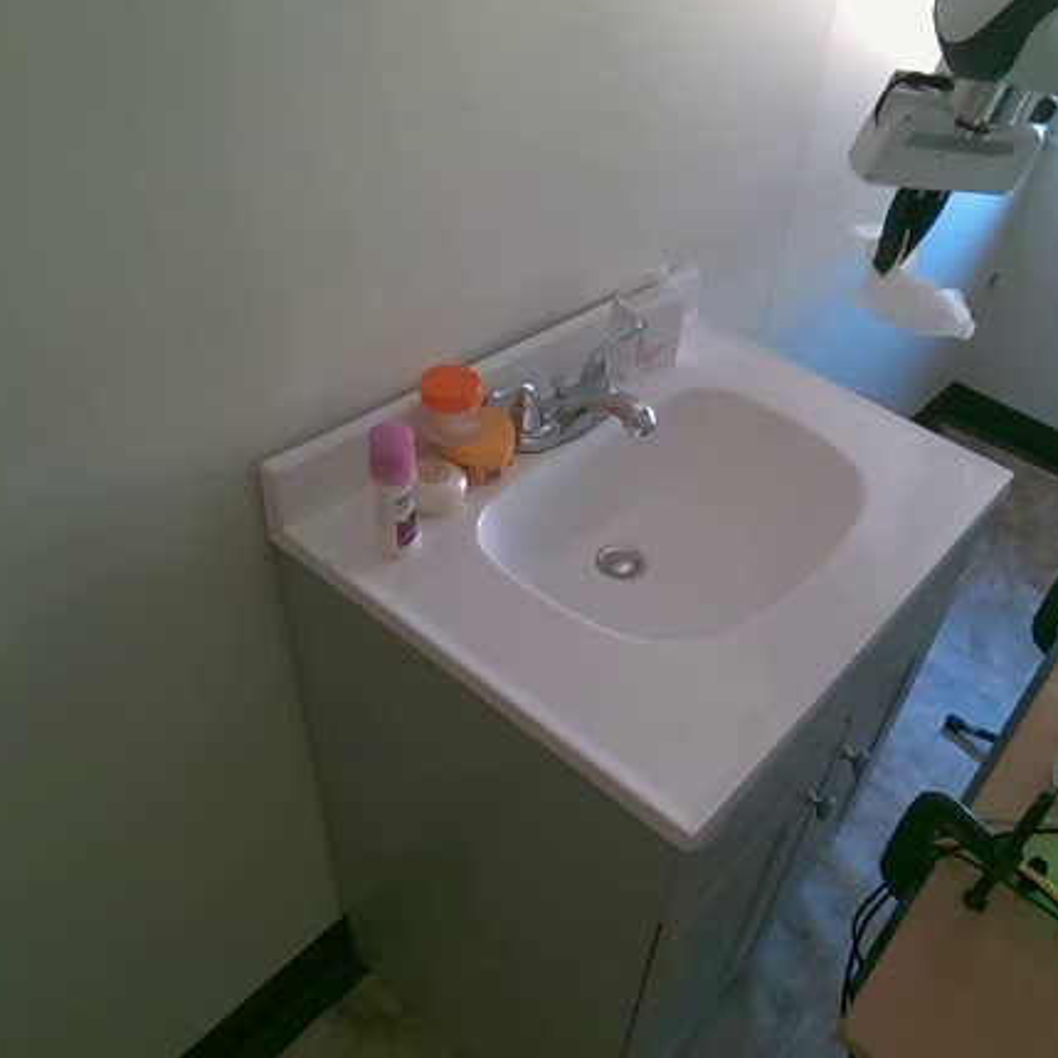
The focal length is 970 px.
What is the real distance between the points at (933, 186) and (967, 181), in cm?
3.9
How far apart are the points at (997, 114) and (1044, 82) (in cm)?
10.8
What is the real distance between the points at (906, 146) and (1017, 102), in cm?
10.0
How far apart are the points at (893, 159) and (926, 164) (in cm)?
4.0
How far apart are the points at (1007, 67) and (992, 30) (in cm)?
3.7
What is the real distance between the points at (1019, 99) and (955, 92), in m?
0.057
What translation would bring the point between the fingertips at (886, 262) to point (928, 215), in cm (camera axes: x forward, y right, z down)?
-4.5, 3.1, -3.3
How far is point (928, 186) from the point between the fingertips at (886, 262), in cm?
9.3
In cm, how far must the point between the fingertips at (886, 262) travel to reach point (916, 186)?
9.5
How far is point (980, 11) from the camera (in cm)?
71.2
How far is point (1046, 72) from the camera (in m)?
0.749
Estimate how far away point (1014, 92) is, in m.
0.854
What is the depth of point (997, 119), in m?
0.870
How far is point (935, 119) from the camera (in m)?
0.876
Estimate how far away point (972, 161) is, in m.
0.932
